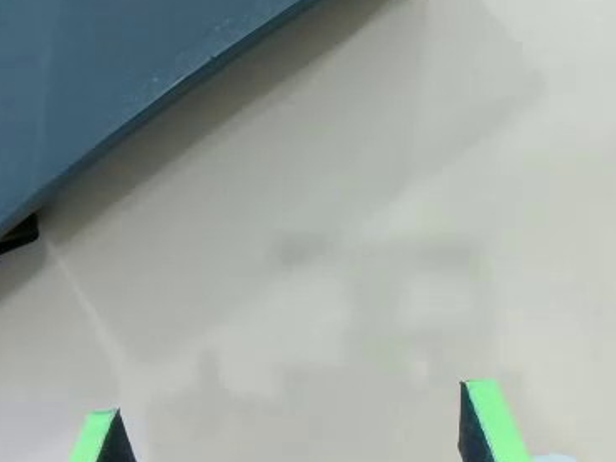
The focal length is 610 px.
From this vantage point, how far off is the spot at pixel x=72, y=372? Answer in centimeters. It's roughly 25.6 centimeters from the lens.
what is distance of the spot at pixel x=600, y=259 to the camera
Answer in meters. Its depth is about 0.235 meters.
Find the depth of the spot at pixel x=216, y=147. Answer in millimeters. I'd estimate 259 millimeters.
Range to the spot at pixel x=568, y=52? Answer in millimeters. 245 millimeters, roughly.
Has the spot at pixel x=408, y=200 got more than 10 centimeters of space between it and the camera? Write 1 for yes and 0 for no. 1
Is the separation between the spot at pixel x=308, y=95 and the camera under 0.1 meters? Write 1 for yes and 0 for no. 0
